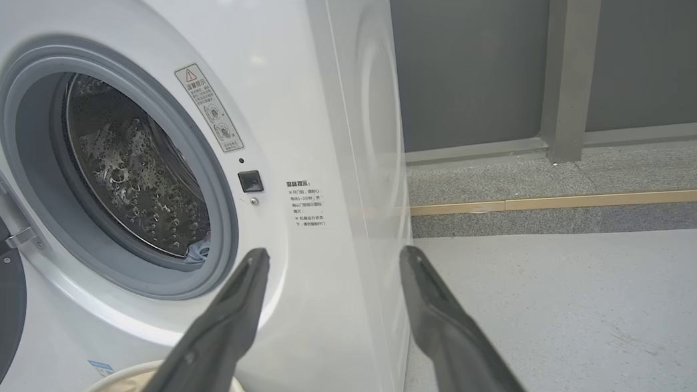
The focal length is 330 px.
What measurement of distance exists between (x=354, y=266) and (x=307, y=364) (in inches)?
7.29

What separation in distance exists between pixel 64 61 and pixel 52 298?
42.6 centimetres

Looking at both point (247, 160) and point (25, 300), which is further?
point (25, 300)

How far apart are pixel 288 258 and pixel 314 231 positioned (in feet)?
0.159

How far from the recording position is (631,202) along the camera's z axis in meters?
0.858

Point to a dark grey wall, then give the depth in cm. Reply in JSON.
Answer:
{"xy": [470, 49], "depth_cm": 105.9}

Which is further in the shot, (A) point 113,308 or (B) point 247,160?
(A) point 113,308

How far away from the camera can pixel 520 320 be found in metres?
0.705

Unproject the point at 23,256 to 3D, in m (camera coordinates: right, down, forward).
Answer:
(-0.494, 0.091, 0.459)

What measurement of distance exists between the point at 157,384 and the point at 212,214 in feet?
1.049

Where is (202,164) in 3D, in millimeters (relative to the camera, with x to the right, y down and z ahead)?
(-150, -32, 332)

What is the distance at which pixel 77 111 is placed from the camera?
457mm

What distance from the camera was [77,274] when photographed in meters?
0.488

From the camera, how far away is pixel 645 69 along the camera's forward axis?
98.0 centimetres

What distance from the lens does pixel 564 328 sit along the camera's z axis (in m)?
0.666

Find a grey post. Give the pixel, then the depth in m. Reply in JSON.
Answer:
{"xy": [567, 64], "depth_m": 0.951}

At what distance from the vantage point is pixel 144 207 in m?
0.523

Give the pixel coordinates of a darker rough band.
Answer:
(577, 218)

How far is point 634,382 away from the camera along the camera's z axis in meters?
0.543

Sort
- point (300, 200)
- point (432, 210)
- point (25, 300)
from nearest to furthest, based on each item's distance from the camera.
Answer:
point (300, 200) < point (25, 300) < point (432, 210)
